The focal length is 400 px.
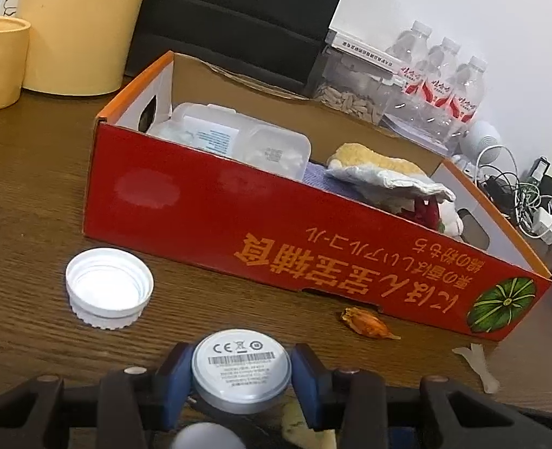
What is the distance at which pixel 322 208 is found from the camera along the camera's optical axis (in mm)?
208

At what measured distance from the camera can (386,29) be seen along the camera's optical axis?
60.6 cm

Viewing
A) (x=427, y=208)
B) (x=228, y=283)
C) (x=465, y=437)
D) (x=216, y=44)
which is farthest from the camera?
(x=216, y=44)

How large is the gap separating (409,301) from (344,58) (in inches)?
14.06

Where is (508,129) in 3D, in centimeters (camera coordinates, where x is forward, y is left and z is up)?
(71.6, -47.7, 20.0)

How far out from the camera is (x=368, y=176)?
0.26 metres

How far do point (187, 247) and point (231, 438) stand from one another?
0.371 feet

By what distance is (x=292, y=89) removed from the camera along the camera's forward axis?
533 mm

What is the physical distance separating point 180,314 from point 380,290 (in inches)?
4.89

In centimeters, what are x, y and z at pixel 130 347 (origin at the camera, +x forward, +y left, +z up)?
(16.6, 6.4, -5.4)

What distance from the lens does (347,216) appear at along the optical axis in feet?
0.69

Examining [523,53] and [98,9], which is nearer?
[98,9]

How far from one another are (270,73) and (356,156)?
222 millimetres

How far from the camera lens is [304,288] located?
0.25m

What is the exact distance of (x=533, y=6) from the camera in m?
0.58

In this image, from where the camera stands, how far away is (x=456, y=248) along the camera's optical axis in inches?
9.02

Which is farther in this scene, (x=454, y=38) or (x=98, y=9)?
(x=454, y=38)

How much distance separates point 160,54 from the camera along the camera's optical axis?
49.5 centimetres

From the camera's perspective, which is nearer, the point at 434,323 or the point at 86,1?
the point at 434,323

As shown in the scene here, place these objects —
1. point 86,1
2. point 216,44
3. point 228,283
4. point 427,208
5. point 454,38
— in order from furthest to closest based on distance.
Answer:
1. point 454,38
2. point 216,44
3. point 86,1
4. point 427,208
5. point 228,283

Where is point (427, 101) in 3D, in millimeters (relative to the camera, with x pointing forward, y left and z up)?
(626, -255, 208)

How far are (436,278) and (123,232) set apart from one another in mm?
190

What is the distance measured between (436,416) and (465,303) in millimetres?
208
